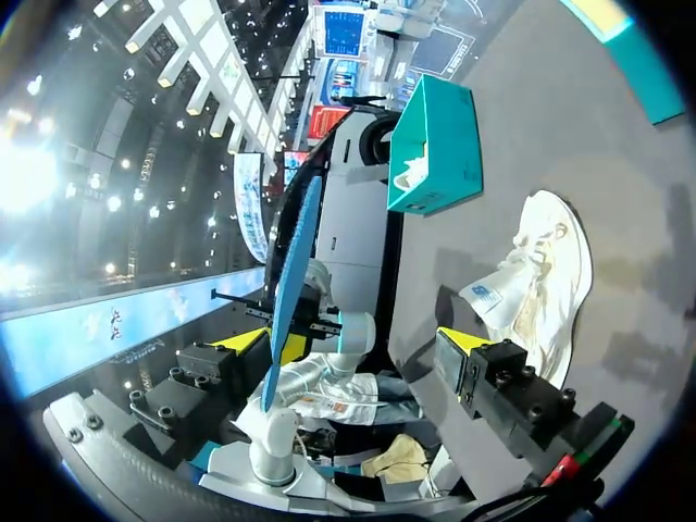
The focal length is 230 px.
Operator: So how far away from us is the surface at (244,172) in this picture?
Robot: Approx. 6075 mm.
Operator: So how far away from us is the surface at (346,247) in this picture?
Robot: Approx. 2734 mm.
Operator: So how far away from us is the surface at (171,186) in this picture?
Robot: Approx. 4250 mm.
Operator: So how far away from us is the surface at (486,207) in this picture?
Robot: Approx. 425 mm.
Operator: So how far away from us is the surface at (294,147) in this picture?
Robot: Approx. 6777 mm.
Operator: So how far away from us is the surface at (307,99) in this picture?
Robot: Approx. 6703 mm.
